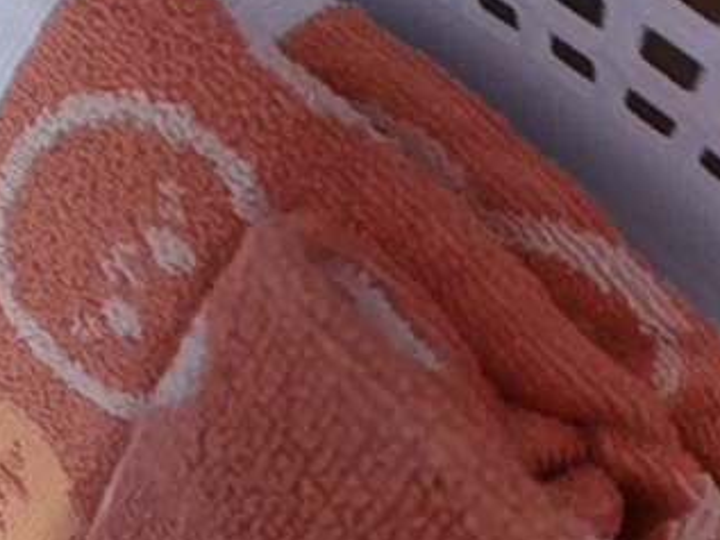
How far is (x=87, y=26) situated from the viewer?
0.090 meters

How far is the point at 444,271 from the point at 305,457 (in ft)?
0.080

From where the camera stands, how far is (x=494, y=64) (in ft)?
0.314

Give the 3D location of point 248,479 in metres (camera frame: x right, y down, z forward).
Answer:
(-0.010, 0.020, 0.070)

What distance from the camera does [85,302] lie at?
9.8cm

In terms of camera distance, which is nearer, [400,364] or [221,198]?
[400,364]

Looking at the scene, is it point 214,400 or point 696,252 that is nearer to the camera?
point 214,400

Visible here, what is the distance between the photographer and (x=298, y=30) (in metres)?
0.092

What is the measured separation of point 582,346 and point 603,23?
32mm

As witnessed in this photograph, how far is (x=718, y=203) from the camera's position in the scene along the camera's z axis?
84mm

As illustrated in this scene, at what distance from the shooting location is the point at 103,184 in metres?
0.094

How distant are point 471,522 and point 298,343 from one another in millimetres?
22

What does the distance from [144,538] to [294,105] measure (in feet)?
0.163

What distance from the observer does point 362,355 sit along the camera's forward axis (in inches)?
2.62

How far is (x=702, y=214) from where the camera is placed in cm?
8.8

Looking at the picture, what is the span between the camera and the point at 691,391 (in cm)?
7.8

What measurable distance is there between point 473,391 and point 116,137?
0.176 ft

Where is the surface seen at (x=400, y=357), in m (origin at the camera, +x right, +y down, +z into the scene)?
(0.004, 0.008, 0.068)

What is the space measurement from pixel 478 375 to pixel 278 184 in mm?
30

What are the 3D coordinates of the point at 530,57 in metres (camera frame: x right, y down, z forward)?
(0.021, -0.026, 0.090)

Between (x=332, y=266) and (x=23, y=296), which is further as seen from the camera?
(x=23, y=296)
